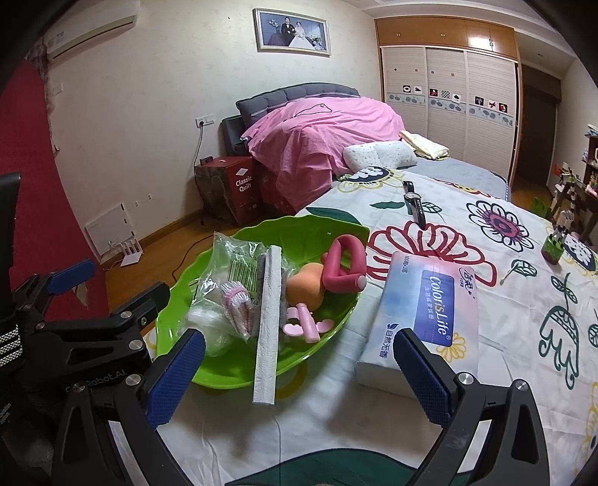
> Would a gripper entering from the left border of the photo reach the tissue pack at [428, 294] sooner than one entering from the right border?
no
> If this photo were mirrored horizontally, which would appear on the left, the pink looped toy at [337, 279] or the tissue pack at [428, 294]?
the tissue pack
